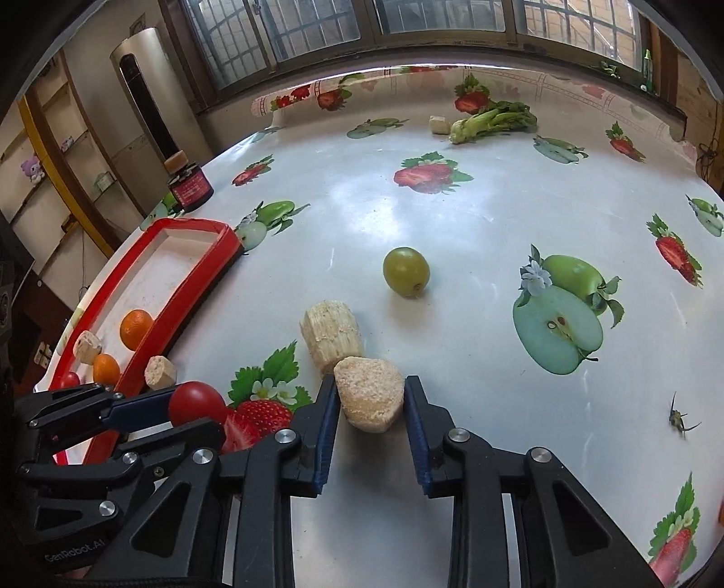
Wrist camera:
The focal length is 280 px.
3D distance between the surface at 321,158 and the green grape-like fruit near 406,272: 255 mm
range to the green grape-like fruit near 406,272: 147 mm
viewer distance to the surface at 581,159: 227 mm
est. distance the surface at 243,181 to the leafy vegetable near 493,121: 352 mm
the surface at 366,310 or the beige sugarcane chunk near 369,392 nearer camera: the beige sugarcane chunk near 369,392
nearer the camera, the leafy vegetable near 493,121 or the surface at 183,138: the leafy vegetable near 493,121
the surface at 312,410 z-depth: 94 mm
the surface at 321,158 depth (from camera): 315 mm
